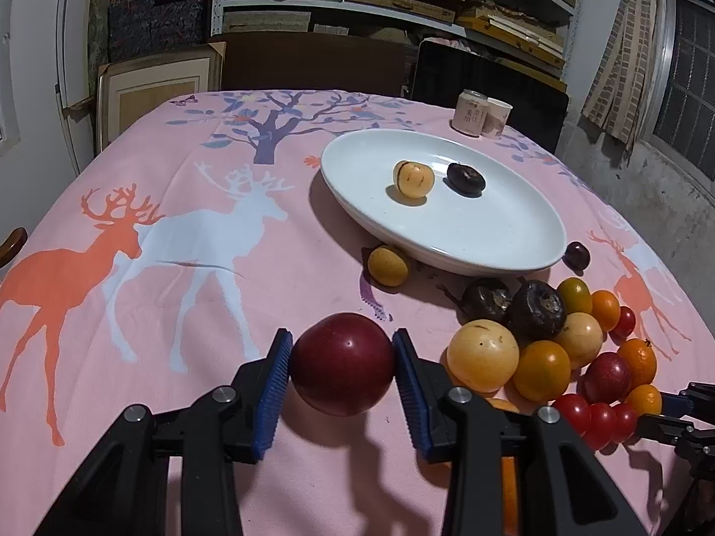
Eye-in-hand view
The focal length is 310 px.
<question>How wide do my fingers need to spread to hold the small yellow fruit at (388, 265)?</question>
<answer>about 3.0 centimetres</answer>
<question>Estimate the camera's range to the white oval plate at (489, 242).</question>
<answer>about 25.4 centimetres</answer>
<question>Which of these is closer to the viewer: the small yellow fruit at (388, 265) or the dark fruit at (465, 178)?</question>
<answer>the small yellow fruit</answer>
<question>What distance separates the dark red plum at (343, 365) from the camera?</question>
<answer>about 9.8 centimetres</answer>
